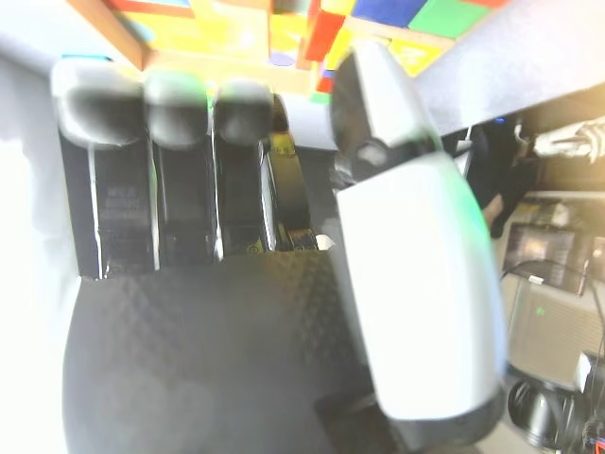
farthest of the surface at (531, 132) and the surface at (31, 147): The surface at (531, 132)
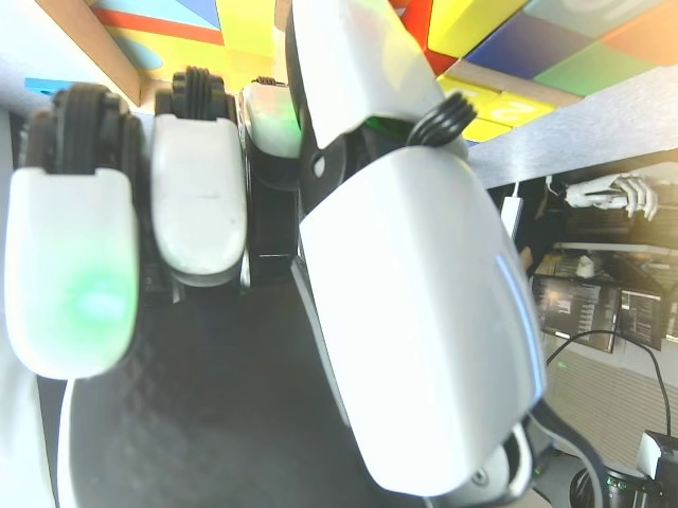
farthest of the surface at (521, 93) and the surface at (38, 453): The surface at (38, 453)
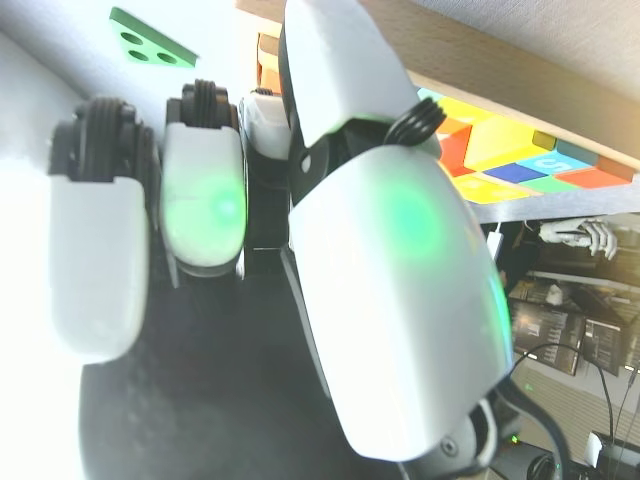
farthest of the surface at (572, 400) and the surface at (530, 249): The surface at (572, 400)
